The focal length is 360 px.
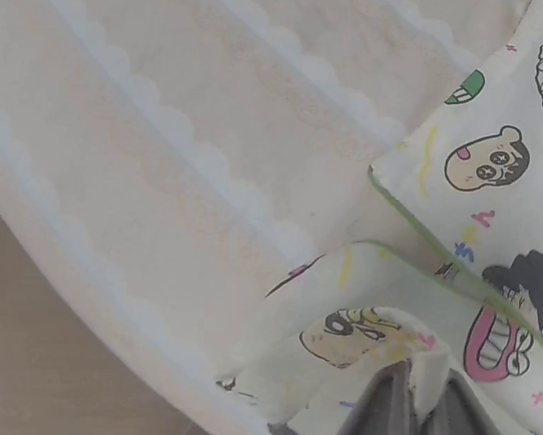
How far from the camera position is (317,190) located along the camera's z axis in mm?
184

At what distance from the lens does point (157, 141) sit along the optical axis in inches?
7.72

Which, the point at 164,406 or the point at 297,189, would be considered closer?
the point at 297,189

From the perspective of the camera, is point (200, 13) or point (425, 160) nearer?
point (425, 160)

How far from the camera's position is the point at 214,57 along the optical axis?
20.3 centimetres

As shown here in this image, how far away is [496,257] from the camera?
0.152m

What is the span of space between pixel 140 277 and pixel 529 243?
0.632 feet

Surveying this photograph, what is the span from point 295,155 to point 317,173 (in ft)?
0.049

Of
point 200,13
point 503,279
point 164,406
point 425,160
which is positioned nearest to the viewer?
point 503,279

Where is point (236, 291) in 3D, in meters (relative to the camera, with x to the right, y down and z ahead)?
(-0.017, 0.035, 0.180)

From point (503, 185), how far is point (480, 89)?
69 mm

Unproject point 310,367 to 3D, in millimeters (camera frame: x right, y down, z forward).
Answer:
(12, 58, 140)

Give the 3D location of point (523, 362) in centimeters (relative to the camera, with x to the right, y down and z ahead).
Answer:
(11.6, 7.6, 14.4)

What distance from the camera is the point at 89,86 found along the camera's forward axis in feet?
0.677

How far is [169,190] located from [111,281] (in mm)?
55

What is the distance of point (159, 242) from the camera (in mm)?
189

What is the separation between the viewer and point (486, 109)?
18.1 cm

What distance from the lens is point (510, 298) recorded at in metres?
0.147

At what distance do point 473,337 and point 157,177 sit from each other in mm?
172

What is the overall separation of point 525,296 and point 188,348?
16.7 centimetres

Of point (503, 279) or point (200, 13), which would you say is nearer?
point (503, 279)

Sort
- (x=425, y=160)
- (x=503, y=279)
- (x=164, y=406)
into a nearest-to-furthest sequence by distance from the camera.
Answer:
1. (x=503, y=279)
2. (x=425, y=160)
3. (x=164, y=406)

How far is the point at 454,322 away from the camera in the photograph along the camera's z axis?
14.9 cm
